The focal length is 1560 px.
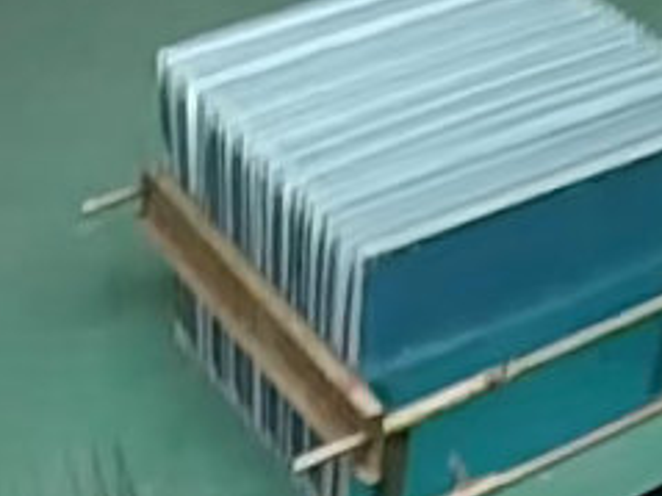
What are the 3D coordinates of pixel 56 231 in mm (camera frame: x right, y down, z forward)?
(-291, -18, 1654)

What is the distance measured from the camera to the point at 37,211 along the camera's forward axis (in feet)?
5.480

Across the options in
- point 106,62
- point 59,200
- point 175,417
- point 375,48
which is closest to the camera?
point 375,48

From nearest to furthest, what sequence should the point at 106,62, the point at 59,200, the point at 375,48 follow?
the point at 375,48 → the point at 59,200 → the point at 106,62

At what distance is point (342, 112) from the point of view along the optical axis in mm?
1275

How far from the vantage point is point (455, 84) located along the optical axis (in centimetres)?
131.2

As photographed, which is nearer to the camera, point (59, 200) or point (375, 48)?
point (375, 48)

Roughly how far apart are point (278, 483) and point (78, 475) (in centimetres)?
18.4

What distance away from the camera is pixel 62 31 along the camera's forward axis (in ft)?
6.857

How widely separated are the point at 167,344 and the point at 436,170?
0.425m

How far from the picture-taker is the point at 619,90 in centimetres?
134.9

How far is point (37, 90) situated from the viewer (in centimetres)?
189.5

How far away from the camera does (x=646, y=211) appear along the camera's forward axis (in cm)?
136.8

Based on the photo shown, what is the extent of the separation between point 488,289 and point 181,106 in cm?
30.9

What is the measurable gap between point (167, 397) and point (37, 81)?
0.575 metres

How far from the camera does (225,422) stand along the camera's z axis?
1.485 meters

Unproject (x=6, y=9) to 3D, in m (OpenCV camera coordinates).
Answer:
(-0.436, -0.320, 2.108)

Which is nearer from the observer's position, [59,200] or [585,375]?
[585,375]

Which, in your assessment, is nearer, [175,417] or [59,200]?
[175,417]

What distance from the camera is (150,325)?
5.167 ft

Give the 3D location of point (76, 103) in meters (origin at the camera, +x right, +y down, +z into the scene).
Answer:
(-0.300, -0.169, 1.844)

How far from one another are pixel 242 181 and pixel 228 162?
0.079 feet

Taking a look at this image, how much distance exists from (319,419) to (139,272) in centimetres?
39.7
